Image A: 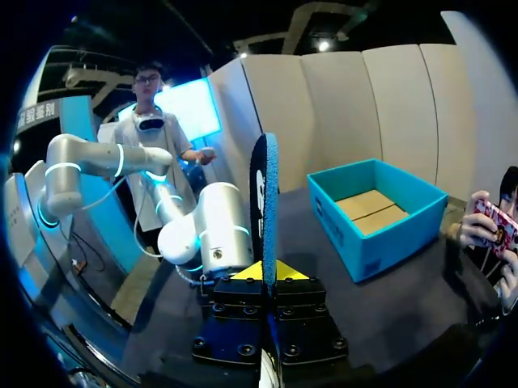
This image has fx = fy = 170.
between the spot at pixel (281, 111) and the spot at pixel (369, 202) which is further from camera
spot at pixel (281, 111)
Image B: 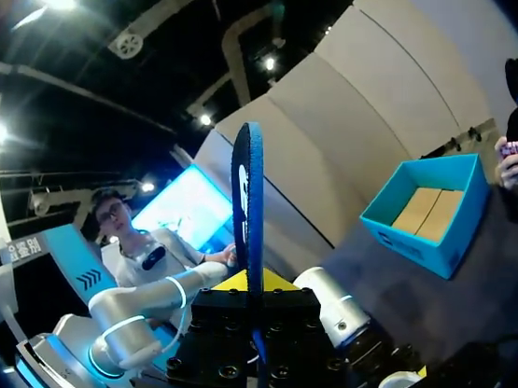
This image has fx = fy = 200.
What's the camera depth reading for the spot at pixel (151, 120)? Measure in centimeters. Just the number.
411
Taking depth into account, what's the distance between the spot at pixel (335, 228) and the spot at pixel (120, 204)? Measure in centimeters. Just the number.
180
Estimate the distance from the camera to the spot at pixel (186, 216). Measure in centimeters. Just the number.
174
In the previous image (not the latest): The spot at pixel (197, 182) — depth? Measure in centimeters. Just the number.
208
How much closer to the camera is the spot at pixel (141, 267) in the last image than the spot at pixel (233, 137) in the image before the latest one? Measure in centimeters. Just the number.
99
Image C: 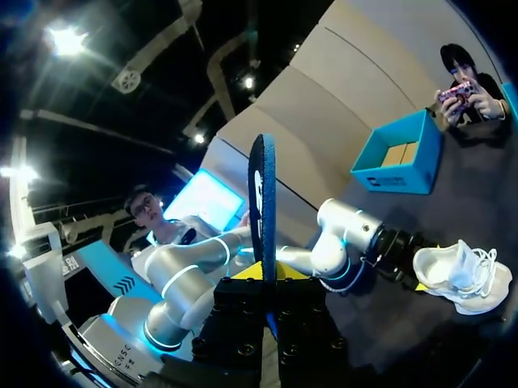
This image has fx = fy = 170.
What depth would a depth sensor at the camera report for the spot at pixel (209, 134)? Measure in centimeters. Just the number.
522
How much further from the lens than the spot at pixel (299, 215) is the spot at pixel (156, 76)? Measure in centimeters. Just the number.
40
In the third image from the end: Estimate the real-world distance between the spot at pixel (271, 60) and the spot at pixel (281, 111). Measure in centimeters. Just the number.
61
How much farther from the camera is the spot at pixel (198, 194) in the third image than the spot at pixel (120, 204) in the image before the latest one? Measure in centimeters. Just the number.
99
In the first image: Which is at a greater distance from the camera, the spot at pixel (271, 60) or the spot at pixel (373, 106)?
spot at pixel (373, 106)
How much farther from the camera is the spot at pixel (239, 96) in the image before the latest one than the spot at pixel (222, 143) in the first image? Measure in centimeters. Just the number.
327
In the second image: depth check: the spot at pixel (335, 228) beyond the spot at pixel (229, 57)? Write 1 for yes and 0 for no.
0
